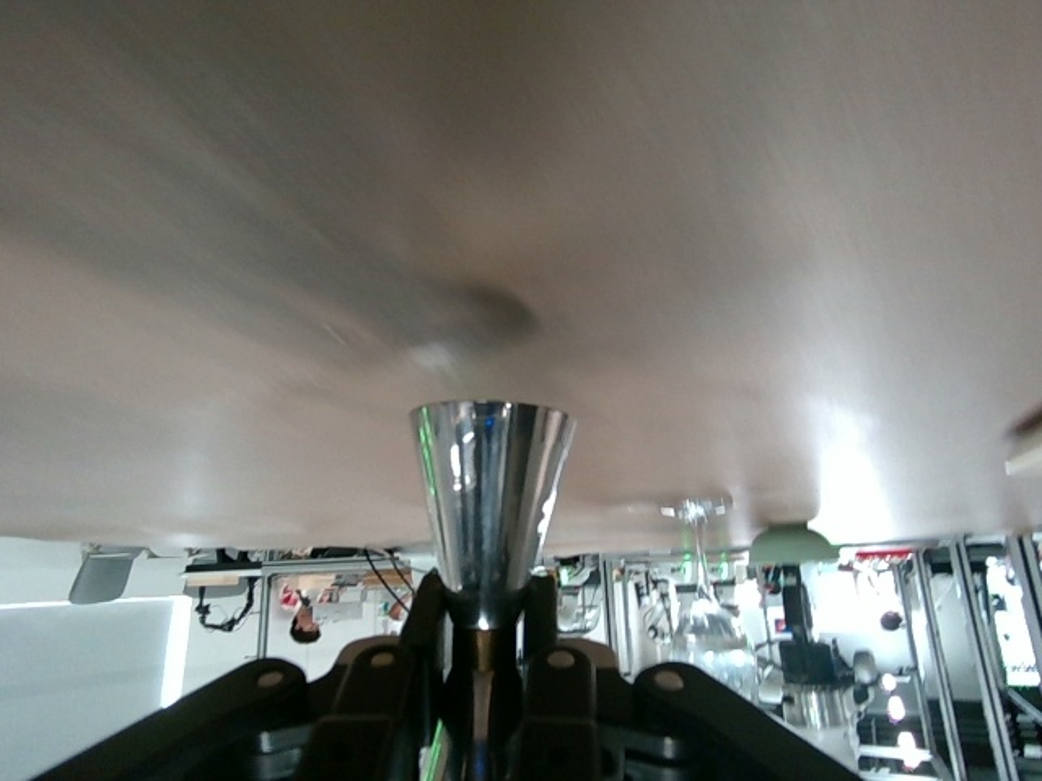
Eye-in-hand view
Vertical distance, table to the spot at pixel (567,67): 0 centimetres
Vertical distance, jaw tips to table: 7 centimetres
